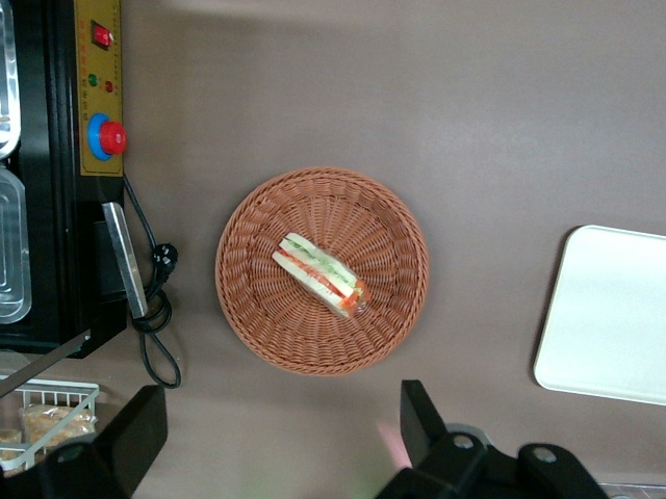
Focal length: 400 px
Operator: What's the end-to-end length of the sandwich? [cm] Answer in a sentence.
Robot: In the real world, the longest dimension of the sandwich is about 14.7 centimetres.
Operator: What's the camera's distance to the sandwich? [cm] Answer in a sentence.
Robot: Seen from the camera, the sandwich lies at a depth of 53.6 centimetres.
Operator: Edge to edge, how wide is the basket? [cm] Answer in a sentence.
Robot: In reality, the basket is 29.2 centimetres wide.
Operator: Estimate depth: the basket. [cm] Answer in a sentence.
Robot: The basket lies at roughly 60.1 centimetres from the camera.
